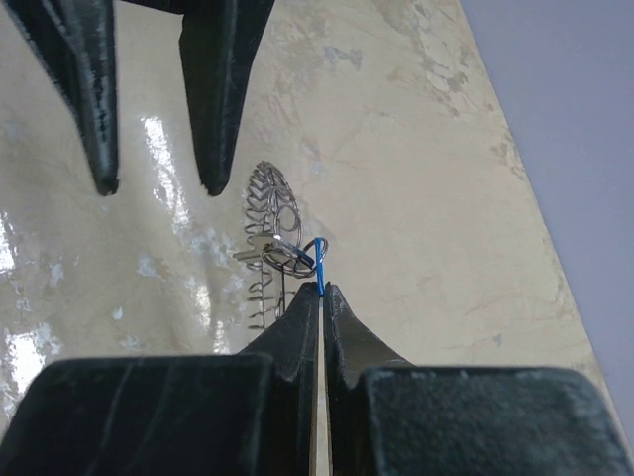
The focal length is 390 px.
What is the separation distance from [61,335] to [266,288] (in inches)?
7.12

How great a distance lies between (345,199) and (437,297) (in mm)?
168

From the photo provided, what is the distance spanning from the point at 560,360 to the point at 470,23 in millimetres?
541

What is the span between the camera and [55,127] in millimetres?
350

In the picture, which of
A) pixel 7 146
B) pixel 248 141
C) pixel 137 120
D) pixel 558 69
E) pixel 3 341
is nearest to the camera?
pixel 3 341

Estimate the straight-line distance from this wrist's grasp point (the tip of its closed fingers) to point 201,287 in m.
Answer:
0.254

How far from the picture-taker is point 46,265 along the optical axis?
0.325 m

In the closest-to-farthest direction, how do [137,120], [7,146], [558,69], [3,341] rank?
[3,341]
[7,146]
[137,120]
[558,69]

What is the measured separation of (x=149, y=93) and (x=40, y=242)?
0.575ft

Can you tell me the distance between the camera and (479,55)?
0.622 meters

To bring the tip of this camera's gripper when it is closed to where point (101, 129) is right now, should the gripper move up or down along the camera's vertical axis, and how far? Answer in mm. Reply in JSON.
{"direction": "up", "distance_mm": 49}

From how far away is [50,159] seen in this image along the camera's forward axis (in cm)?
34.2

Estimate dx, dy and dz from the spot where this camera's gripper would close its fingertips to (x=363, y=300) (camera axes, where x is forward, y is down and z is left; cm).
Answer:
(29.3, 4.7, -4.5)

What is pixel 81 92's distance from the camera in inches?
3.94

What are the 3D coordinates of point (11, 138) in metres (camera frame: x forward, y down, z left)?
(0.334, -0.091, 0.272)

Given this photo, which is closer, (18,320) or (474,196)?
(18,320)

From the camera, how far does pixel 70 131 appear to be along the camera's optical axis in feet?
1.161

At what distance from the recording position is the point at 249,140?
1.396 ft

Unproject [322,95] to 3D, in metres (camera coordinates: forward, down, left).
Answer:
(0.478, -0.182, 0.003)

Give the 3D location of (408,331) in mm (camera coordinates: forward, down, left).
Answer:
(459, 103, -99)

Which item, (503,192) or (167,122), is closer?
(167,122)

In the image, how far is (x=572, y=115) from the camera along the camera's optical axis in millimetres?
537

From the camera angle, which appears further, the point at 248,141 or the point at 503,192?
the point at 503,192

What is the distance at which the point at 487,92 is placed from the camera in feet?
1.999

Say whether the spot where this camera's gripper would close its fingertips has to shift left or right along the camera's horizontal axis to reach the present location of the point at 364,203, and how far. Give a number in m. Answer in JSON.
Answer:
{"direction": "right", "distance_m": 0.049}

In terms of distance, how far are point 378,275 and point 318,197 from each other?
0.114 meters

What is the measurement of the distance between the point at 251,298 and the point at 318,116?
0.762ft
